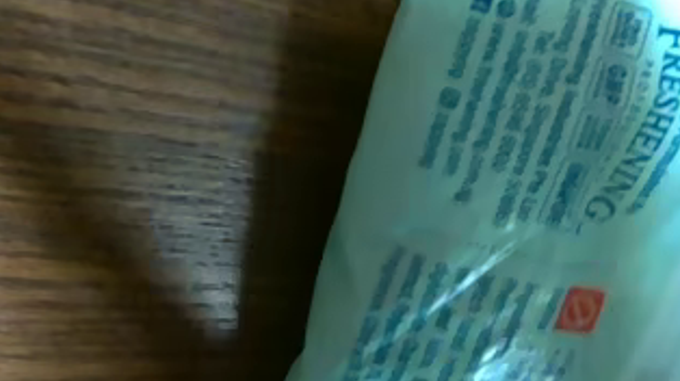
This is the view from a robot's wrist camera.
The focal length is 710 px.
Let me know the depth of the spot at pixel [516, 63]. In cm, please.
8.1
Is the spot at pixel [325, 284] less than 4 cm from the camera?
nope
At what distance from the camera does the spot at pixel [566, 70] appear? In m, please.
0.082
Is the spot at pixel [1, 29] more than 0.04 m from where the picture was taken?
yep
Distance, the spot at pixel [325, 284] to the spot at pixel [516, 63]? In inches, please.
1.3
